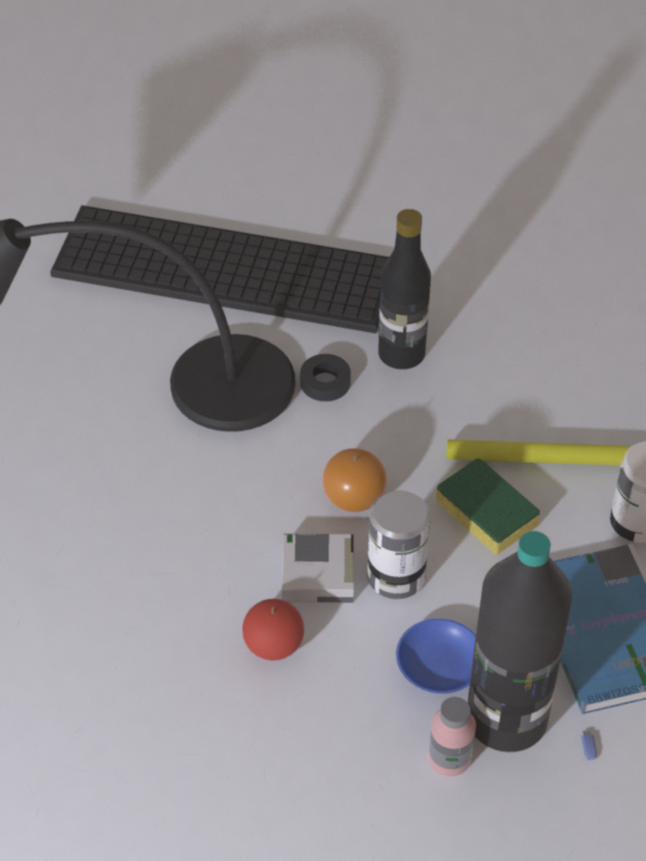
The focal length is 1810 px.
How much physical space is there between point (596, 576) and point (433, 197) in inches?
26.13

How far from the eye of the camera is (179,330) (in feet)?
7.552

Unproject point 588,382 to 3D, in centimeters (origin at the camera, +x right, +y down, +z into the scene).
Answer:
(33.0, -5.9, 224.9)

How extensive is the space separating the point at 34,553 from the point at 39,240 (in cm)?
51.7

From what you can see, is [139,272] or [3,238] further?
[139,272]

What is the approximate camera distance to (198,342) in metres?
2.265

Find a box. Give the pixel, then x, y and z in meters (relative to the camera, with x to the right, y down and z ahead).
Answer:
(318,567), at (-0.005, 0.155, 2.034)

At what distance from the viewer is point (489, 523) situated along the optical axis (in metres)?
2.071

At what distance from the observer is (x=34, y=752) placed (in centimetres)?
190.9

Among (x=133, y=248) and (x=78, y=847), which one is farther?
(x=133, y=248)

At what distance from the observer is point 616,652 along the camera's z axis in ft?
6.471

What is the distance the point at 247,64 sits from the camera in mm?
2646

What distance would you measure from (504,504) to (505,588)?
1.196 feet

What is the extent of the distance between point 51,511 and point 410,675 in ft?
1.547

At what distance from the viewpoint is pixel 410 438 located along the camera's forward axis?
2190mm

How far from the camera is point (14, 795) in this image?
1.876 m

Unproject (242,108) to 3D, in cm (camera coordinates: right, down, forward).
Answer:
(-11.5, -45.9, 258.2)

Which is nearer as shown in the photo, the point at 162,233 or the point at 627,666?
the point at 627,666
